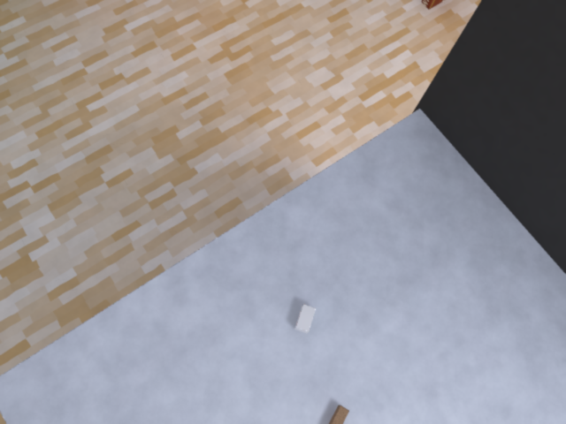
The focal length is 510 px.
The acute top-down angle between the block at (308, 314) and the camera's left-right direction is 72 degrees.
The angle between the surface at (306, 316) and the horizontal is 0 degrees.
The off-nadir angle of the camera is 21 degrees.
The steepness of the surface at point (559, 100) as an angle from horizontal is 90 degrees.
